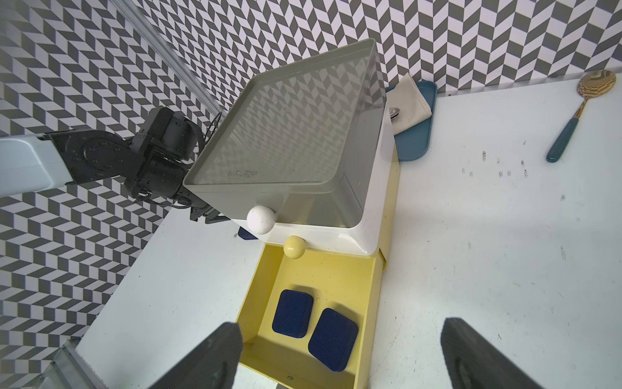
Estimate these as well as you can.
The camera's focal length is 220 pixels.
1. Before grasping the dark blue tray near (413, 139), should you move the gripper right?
Yes
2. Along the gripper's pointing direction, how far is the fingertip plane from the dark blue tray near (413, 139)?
Around 37.3 centimeters
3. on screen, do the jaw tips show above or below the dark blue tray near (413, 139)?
Below
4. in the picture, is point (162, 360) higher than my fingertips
No
